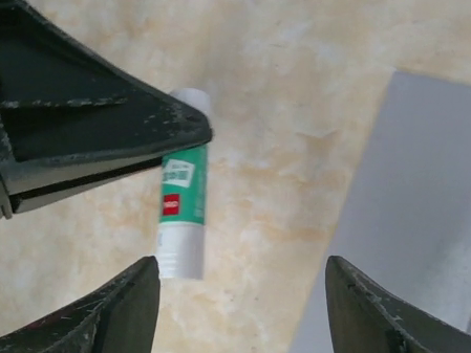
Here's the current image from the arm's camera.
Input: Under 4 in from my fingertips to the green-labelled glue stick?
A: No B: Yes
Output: B
